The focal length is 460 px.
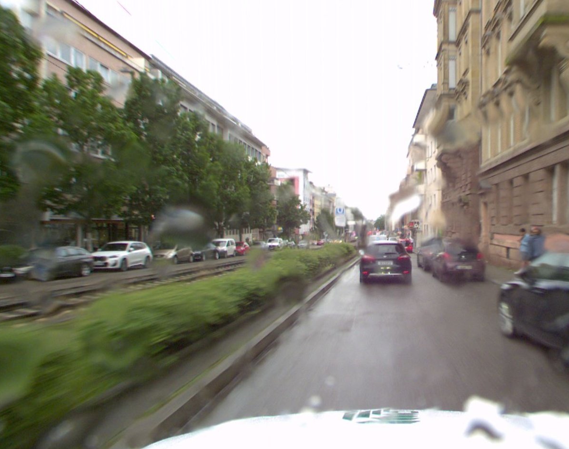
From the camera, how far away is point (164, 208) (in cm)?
3555

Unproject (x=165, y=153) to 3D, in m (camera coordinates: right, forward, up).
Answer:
(-8.12, 35.99, 5.07)

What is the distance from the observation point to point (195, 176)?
1775 inches

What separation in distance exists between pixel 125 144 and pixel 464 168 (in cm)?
2099

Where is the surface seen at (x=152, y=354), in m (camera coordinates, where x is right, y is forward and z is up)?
(-1.28, 5.07, -1.31)

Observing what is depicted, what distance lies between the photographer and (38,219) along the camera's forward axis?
32.0 metres

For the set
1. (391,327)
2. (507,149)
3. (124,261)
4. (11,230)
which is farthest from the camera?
(11,230)

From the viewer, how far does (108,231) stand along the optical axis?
131 feet

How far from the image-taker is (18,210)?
1202 inches

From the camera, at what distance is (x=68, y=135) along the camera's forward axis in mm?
27346

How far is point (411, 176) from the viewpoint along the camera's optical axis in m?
76.9

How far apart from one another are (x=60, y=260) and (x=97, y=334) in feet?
60.8

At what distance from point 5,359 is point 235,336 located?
392cm

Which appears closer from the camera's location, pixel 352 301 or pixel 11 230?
pixel 352 301

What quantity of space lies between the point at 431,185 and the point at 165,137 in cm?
2760

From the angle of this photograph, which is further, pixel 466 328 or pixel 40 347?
pixel 466 328

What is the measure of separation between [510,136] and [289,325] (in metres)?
15.7

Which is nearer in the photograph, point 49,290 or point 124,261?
point 49,290

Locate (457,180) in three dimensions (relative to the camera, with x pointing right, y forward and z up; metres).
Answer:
(12.60, 31.70, 3.17)

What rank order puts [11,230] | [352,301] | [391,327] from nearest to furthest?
[391,327] < [352,301] < [11,230]

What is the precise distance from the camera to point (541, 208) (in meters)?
14.8

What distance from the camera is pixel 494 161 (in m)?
21.2

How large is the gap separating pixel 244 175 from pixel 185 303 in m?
46.8
